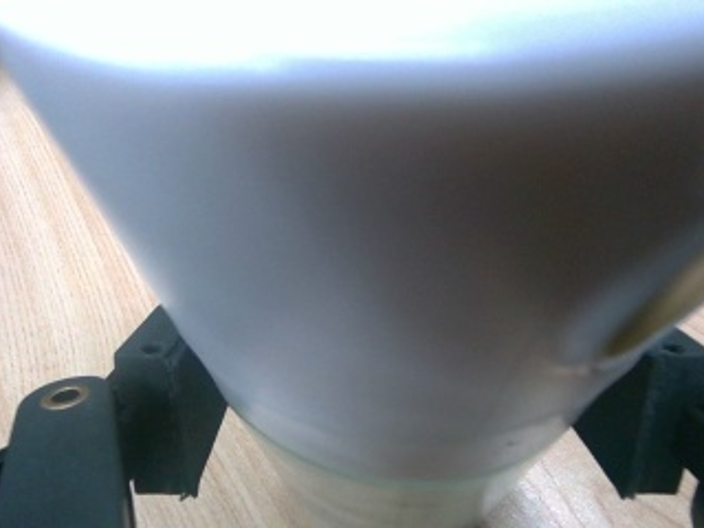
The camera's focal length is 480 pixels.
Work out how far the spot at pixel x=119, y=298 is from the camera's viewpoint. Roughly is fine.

Approx. 163mm

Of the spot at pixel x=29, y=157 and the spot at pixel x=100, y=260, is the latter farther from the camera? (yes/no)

No

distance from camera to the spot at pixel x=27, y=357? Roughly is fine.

Approx. 151mm

